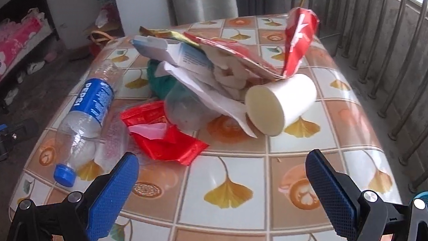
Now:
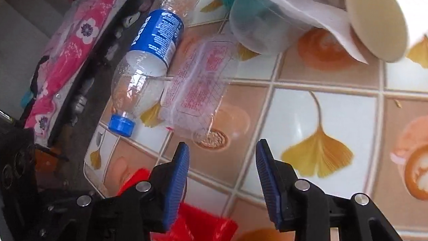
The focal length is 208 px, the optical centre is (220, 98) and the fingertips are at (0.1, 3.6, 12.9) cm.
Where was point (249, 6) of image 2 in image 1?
[179, 96]
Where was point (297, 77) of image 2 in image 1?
[208, 147]
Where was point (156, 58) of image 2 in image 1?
[96, 122]
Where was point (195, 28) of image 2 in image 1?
[122, 101]
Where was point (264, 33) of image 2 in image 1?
[185, 116]
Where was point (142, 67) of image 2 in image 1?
[83, 128]
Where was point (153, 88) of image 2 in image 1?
[88, 148]
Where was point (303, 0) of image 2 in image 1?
[216, 95]
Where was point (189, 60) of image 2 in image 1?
[117, 128]
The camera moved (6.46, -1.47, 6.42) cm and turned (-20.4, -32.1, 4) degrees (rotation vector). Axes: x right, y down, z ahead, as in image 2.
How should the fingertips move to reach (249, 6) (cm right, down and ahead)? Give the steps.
In image 1: (179, 96)
Lens distortion: small
Without the rotation = (179, 96) rotated by (20.4, 32.1, -4) degrees = (299, 13)
Shift in x = 299 - 249 = 50 px
Pixels from centre = 299 - 220 = 79 px
Depth = (focal length * move right - pixels from centre * move ahead) / shift = (208 * 6.46 - 79 * 6.42) / 50 = (1343.68 - 507.18) / 50 = 836.5 / 50 = 16.7 cm
Right of the camera: about 2.6 cm
Down from the camera: about -8.0 cm
Offset = (right, down, depth) - fingertips = (2.6, -8.0, 16.7) - (0.1, 3.6, 12.9) = (2.5, -11.6, 3.8) cm
Between the fingers? no
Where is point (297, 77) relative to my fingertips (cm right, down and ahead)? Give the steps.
In image 1: (208, 147)
Lens distortion: too large to triangulate
Depth: about 17.4 cm
Right of the camera: about 6.9 cm
Down from the camera: about -1.8 cm
Offset = (right, down, depth) - fingertips = (6.9, -1.8, 17.4) - (0.1, 3.6, 12.9) = (6.8, -5.4, 4.5) cm
Between the fingers? no
